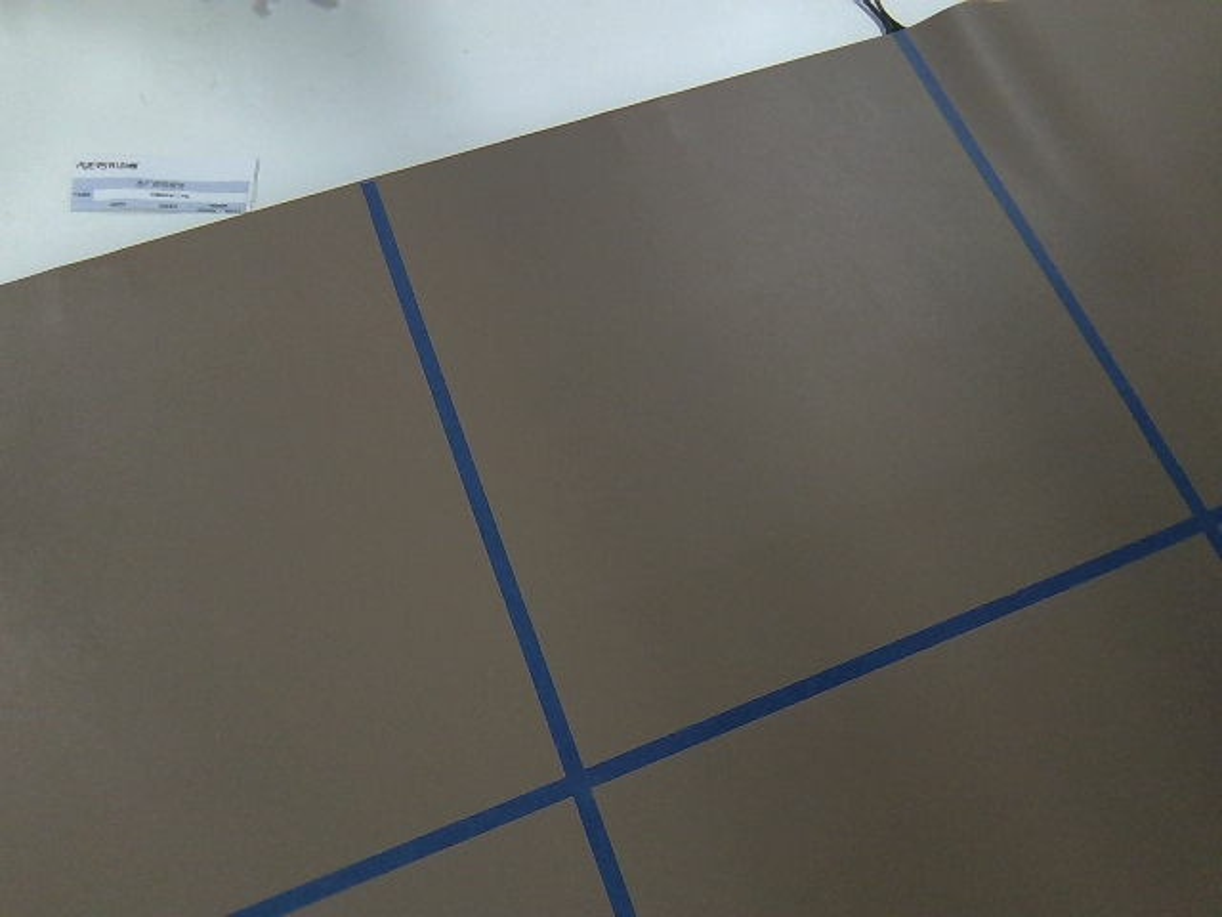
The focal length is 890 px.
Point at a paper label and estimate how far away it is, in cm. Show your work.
Position in the image: (107, 182)
Edges: (73, 185), (254, 185)
Apparent size = 254 - 73 = 181 px
Actual size ≈ 14.0 cm
Depth = focal length · actual size / apparent size = 890 · 14.0 / 181 = 68.8 cm
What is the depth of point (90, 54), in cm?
73.3
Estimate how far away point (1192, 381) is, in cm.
56.3
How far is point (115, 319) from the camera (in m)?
0.547
